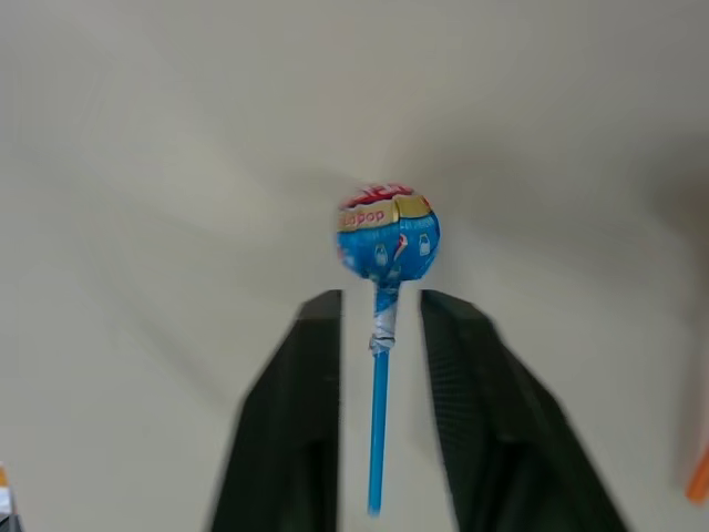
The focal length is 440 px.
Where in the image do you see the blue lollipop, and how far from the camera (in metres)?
(386, 243), 0.100 metres

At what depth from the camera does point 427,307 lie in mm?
96

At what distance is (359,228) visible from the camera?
0.335ft

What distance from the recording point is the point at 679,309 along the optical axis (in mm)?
105

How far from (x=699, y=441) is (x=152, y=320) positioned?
170 mm

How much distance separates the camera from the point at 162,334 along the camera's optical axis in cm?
16.0

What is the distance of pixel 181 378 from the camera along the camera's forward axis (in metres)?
0.16

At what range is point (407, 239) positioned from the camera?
0.326ft

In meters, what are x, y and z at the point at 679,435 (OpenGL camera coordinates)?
(0.083, -0.042, -0.110)

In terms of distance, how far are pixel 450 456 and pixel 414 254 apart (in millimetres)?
43

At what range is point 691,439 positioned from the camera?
109mm

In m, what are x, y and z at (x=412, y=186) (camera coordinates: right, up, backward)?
(0.017, 0.022, -0.119)

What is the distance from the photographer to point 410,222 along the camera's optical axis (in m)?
0.10
